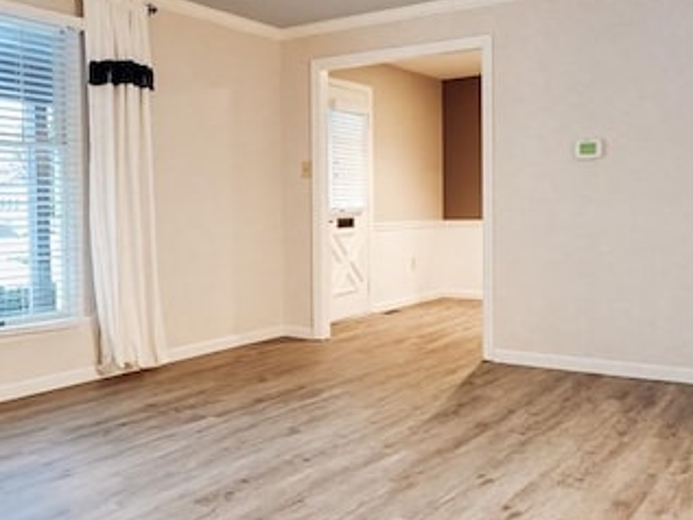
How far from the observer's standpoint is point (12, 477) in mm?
2928

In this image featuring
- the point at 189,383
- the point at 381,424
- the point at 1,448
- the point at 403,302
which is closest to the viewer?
the point at 1,448

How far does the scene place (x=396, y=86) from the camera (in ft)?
26.9

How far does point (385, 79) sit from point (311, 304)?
2.87 meters

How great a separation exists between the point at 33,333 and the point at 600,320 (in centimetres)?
353

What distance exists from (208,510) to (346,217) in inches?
195

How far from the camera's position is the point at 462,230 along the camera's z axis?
9055 mm

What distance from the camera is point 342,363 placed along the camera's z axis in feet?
17.5

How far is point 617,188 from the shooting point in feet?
16.8

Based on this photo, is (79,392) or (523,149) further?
(523,149)

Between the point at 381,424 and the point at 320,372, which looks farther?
the point at 320,372

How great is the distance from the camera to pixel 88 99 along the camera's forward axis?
4.44m

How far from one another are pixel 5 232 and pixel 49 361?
0.83 metres

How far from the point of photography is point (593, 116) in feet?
16.9

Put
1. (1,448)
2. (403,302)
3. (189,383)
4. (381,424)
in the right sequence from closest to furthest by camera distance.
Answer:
(1,448) → (381,424) → (189,383) → (403,302)

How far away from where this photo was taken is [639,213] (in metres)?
5.08

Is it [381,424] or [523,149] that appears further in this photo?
[523,149]

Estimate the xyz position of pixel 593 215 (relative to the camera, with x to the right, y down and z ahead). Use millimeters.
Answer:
(1528, -290, 5207)

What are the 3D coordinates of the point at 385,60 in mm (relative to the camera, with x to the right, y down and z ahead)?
(276, -1507, 5863)

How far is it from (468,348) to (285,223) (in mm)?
1738

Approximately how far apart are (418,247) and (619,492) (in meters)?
5.73

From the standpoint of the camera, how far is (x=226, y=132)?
5688 mm

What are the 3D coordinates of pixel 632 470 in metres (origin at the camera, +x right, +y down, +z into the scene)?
(1.12, 0.85, 3.36)
